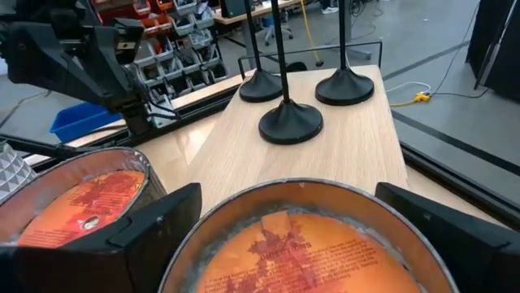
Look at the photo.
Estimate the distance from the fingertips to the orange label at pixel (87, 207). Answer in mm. 101
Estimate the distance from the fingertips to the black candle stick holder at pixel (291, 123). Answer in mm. 172
